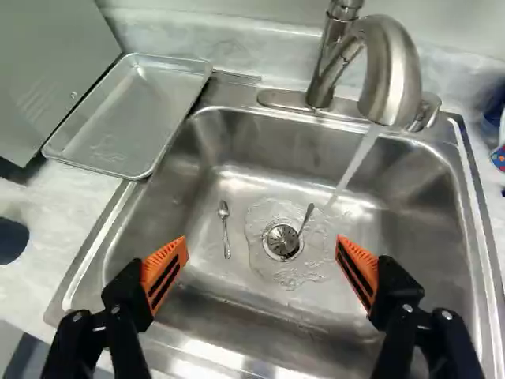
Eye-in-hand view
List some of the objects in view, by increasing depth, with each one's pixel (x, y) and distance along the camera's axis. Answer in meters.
metal faucet: [390, 95], 0.159 m
metal baking tray: [125, 125], 0.392 m
sink drain strainer: [282, 242], 0.511 m
metal spoon: [223, 212], 0.527 m
stainless steel sink: [237, 166], 0.549 m

